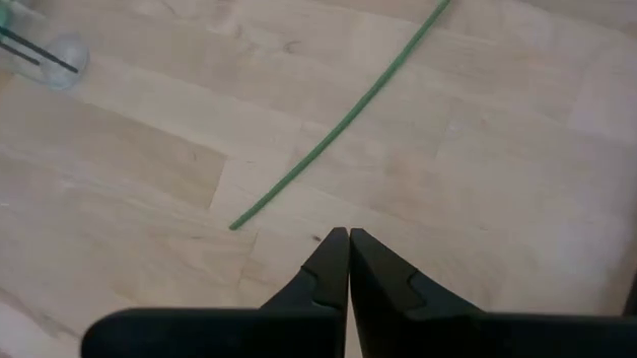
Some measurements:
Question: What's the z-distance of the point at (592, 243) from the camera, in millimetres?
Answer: 198

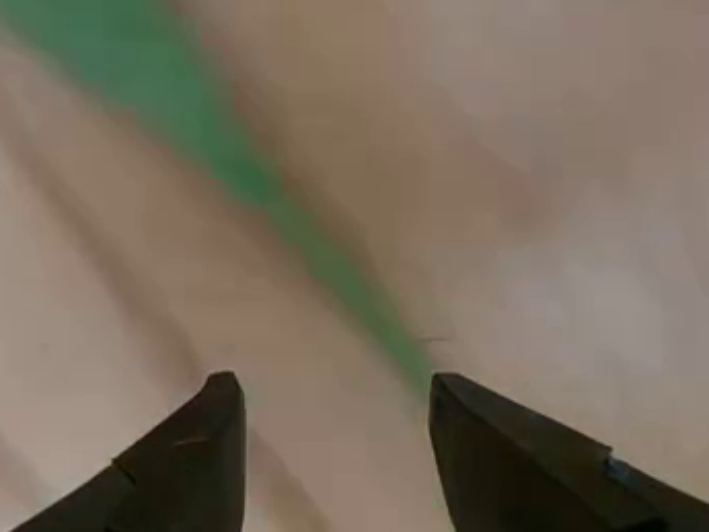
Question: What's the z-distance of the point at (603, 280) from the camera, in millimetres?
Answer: 129

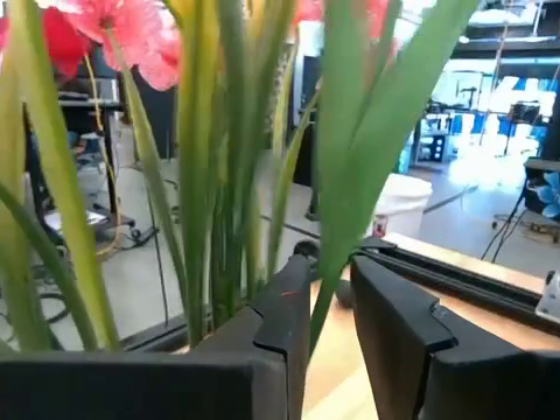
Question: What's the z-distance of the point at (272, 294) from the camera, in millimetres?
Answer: 80

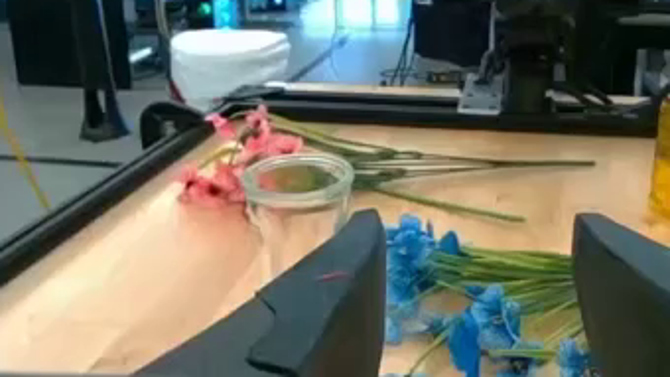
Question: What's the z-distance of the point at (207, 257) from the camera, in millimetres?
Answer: 498

